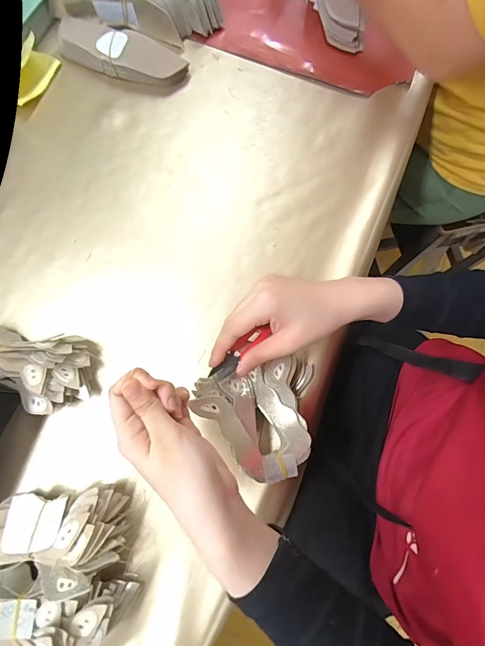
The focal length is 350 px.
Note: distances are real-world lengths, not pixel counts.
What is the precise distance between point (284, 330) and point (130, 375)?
0.133 meters

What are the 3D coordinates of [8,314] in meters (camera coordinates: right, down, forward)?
(-0.271, -0.010, 0.407)

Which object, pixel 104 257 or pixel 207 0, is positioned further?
pixel 207 0

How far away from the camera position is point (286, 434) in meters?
0.347

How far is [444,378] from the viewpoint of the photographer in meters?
0.435

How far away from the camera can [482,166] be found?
54.3 centimetres

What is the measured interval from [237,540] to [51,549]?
180 millimetres

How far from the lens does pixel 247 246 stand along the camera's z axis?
1.415 feet

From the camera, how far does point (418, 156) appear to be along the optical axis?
0.594 m

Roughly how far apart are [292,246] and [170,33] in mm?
346

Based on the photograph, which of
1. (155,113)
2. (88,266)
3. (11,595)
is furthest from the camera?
(155,113)

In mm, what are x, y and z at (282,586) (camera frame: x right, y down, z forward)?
(29, 189, 252)

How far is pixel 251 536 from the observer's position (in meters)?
0.254

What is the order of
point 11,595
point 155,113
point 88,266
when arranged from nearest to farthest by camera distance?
point 11,595 → point 88,266 → point 155,113

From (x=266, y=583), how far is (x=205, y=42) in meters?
0.632

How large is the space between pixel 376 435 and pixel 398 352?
0.372 ft

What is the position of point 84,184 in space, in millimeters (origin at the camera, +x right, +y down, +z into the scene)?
(-200, -175, 444)

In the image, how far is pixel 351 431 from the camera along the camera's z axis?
465 mm

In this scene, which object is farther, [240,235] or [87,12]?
[87,12]

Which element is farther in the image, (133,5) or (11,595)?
(133,5)

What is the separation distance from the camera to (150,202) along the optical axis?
443 mm

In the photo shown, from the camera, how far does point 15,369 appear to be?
0.350 metres

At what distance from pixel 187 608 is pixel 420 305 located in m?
0.386
